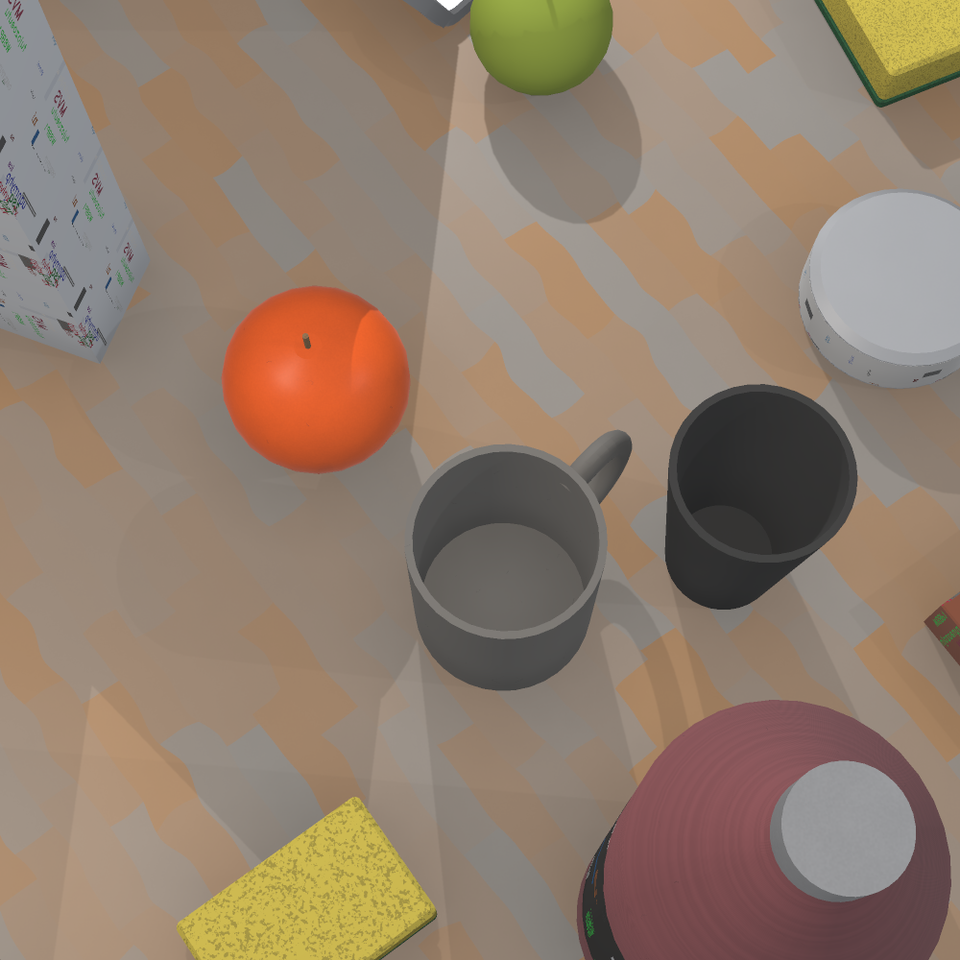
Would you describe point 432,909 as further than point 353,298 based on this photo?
No

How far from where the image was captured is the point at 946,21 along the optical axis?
29.93 inches

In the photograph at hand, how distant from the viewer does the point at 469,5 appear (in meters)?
0.79

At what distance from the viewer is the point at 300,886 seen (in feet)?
2.10

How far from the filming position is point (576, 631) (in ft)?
2.10

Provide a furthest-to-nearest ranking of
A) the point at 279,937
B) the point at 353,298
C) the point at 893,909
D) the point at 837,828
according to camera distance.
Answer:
the point at 353,298 → the point at 279,937 → the point at 893,909 → the point at 837,828

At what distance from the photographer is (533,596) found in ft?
2.30

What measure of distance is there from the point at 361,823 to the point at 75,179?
0.908 ft

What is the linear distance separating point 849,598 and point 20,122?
38.6cm

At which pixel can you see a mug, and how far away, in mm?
(511, 559), 706 mm

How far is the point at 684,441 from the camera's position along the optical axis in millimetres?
614

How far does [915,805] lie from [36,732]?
1.302ft

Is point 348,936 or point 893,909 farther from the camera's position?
point 348,936

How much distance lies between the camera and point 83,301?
695 mm

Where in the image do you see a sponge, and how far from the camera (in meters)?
(316, 899), 0.639 meters

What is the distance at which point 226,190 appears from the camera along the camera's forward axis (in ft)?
2.52

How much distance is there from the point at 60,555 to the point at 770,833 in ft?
1.36

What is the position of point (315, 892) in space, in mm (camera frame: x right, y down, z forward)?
(-64, 160, 640)

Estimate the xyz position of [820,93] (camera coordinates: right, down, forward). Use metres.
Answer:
(0.162, -0.184, 0.783)
